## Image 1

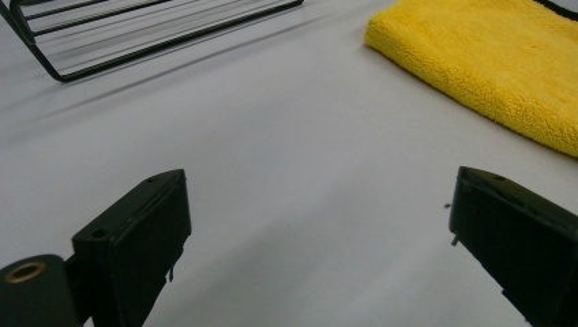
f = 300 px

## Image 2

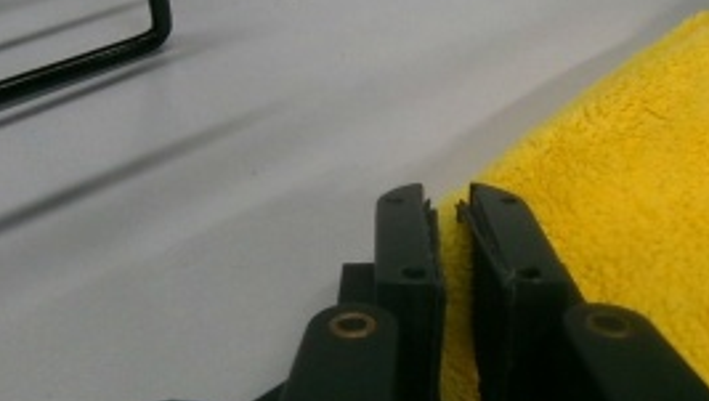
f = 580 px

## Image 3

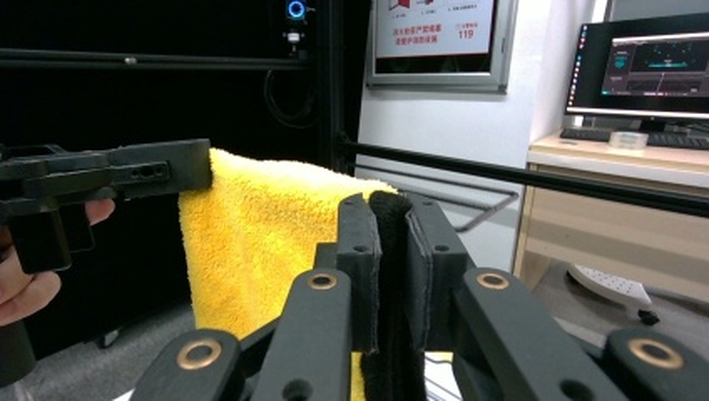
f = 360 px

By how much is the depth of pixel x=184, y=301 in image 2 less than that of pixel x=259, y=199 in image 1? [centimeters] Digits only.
3.9
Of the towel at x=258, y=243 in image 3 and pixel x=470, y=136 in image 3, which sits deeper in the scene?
pixel x=470, y=136 in image 3
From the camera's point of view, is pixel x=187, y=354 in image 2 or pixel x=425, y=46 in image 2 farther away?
pixel x=425, y=46 in image 2
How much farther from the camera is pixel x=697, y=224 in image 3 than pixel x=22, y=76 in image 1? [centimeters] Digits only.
87.5
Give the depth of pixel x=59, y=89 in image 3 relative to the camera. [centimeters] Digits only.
94.3
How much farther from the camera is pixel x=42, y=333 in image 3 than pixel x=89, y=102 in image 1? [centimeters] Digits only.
97.9
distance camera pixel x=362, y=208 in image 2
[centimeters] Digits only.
12.3
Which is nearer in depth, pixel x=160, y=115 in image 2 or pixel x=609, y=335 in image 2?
pixel x=609, y=335 in image 2
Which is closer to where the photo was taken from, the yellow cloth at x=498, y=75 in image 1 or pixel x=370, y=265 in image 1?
pixel x=370, y=265 in image 1
